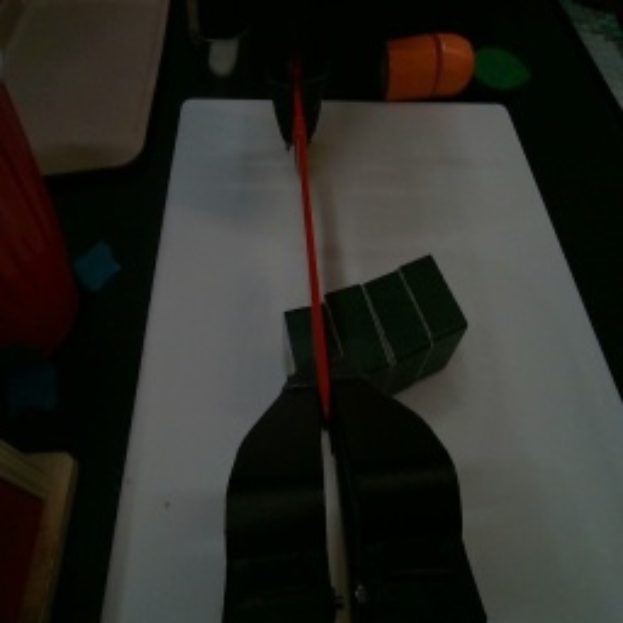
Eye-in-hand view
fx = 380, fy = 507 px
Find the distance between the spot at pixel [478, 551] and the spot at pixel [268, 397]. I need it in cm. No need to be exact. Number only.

10

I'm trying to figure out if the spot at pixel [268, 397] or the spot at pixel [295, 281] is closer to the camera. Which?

spot at pixel [268, 397]

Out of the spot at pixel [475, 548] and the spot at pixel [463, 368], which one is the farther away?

spot at pixel [463, 368]

